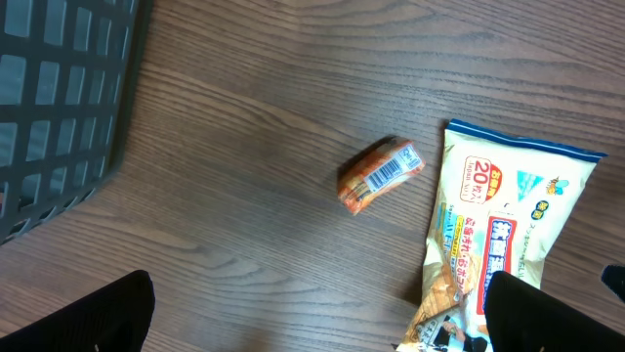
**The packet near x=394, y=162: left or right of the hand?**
Right

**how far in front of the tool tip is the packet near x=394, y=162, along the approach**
158 millimetres

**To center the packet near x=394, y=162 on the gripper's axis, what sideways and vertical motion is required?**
Right: 63 millimetres; down: 28 millimetres

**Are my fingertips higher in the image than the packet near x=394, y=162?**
No

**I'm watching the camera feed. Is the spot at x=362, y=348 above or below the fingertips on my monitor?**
Below

